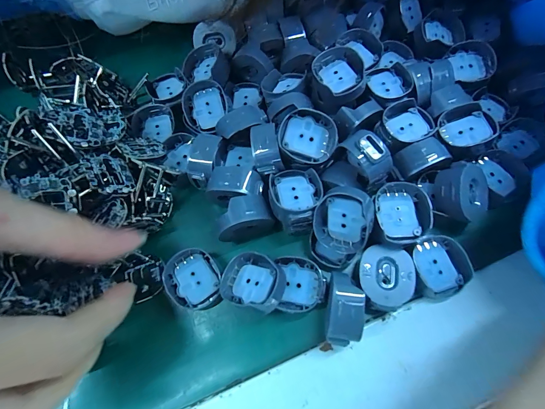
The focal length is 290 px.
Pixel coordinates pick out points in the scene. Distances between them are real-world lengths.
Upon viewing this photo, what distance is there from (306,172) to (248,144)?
4.0cm

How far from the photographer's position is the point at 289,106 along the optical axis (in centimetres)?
15.3

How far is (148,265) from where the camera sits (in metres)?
0.153

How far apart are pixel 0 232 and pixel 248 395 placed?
0.111 meters

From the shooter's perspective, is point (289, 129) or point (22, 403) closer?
point (22, 403)

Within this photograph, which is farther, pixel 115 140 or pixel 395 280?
pixel 115 140

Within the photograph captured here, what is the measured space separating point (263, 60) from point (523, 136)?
155 millimetres

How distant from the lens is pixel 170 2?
0.191 metres

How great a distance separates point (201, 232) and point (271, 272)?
49 mm

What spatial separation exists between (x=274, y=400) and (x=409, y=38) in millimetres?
216

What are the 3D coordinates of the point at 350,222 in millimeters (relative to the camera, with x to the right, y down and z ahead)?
(36, 8, 130)

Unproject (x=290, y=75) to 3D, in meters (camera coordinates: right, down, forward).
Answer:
(0.011, -0.078, 0.175)

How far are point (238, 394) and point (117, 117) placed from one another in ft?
0.501

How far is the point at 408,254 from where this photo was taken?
0.434 ft

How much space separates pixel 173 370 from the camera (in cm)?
13.5

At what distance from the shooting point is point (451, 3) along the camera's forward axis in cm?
17.3

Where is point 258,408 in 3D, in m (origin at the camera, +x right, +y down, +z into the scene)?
(-0.006, 0.089, 0.127)

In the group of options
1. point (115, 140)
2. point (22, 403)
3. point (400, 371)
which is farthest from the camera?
point (115, 140)

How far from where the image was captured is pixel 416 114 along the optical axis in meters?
0.152

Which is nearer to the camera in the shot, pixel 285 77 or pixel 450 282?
pixel 450 282

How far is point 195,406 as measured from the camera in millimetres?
130

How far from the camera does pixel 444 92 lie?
0.154m

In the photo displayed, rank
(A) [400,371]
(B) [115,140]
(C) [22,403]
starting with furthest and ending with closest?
(B) [115,140]
(A) [400,371]
(C) [22,403]
